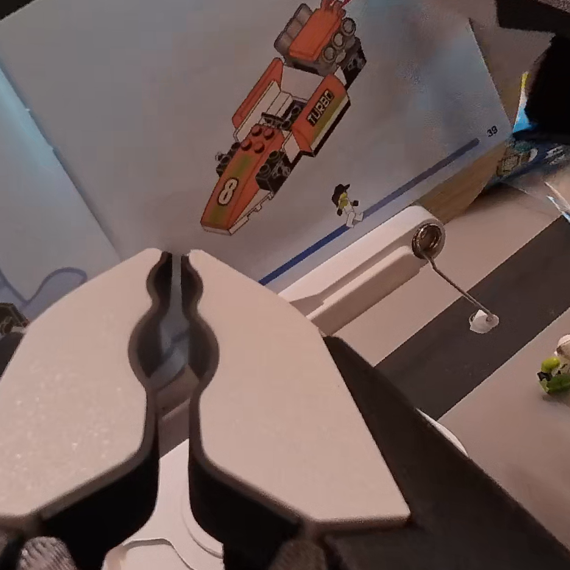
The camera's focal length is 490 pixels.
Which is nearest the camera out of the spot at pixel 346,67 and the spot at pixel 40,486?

The spot at pixel 40,486.

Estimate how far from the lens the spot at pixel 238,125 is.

5.5 inches.

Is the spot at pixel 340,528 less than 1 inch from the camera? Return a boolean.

False

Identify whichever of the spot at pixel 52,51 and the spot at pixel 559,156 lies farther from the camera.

The spot at pixel 559,156.

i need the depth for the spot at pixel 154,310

3.8 inches.

